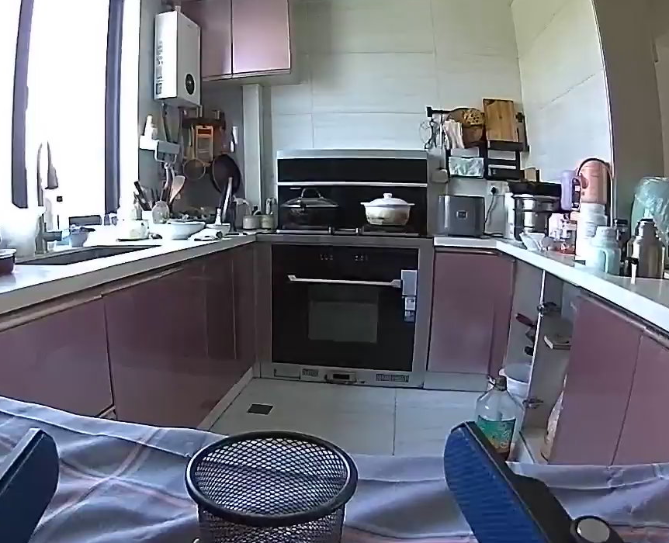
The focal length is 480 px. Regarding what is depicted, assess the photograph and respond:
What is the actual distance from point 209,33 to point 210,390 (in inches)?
84.40

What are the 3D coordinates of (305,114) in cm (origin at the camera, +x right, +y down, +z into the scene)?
(-16.2, -100.7, 293.7)

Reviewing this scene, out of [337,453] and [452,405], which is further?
[452,405]

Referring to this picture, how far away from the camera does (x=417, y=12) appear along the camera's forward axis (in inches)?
107.79

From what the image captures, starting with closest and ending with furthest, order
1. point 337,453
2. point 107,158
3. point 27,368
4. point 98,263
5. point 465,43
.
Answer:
point 337,453
point 27,368
point 98,263
point 107,158
point 465,43

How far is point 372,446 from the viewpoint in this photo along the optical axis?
6.124 feet

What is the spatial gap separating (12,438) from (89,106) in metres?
2.184

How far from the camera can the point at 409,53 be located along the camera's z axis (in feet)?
9.159

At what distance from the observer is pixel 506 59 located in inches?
107.00

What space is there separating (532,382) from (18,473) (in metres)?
1.892

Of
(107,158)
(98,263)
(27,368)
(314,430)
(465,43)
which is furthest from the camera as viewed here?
(465,43)

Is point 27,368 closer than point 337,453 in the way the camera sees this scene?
No

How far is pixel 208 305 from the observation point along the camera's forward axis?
1890mm

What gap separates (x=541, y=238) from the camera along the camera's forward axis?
1.798 m

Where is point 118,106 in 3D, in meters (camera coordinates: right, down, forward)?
(-1.120, -0.908, 2.252)

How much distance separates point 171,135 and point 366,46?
4.433 feet

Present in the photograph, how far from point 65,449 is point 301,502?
0.264 m

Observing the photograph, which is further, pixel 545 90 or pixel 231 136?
pixel 231 136

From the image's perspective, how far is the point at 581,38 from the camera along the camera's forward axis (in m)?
1.683

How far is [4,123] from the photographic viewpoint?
1457mm

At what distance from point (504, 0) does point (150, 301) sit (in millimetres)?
2776

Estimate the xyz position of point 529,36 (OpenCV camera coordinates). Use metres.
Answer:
(1.204, -1.379, 2.406)

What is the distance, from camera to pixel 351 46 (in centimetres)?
283.0
